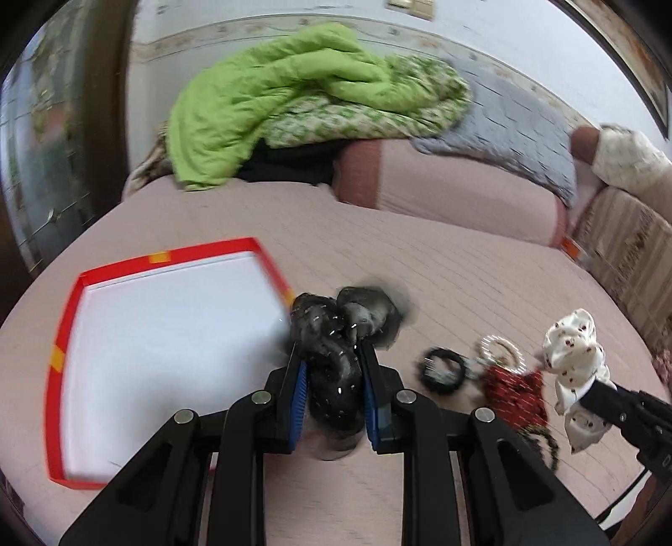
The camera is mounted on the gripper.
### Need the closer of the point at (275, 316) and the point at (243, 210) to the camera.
the point at (275, 316)

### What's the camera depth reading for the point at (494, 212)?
60.7 cm

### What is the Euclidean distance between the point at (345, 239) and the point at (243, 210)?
20.5 cm

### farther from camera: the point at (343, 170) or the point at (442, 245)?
the point at (343, 170)

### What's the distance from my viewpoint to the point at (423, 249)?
45.0 cm

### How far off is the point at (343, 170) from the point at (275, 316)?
47.8 cm

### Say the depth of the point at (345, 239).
43.6 cm

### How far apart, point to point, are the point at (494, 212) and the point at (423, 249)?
35.4 cm

